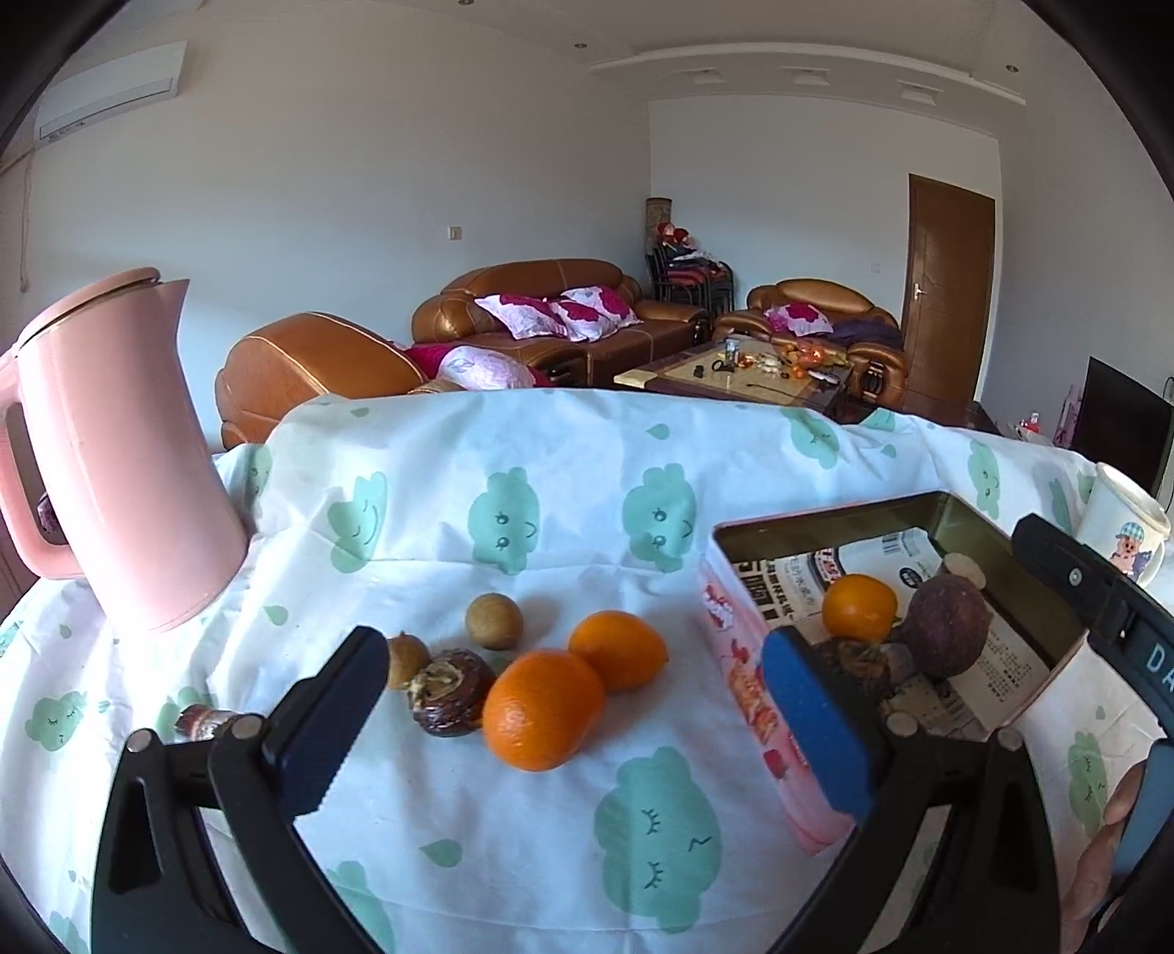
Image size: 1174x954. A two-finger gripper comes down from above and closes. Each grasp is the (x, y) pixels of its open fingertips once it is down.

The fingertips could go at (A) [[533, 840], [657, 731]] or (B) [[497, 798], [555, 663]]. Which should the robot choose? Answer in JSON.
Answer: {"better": "B", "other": "misses"}

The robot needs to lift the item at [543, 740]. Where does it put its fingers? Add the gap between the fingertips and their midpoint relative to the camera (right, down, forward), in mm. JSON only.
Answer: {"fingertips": [[462, 707], [641, 744]], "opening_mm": 70, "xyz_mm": [-10, 84, 152]}

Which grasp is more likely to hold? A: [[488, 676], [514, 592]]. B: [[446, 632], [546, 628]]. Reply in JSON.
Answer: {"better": "B", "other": "blocked"}

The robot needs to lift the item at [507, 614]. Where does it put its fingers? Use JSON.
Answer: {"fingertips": [[446, 637], [543, 620]]}

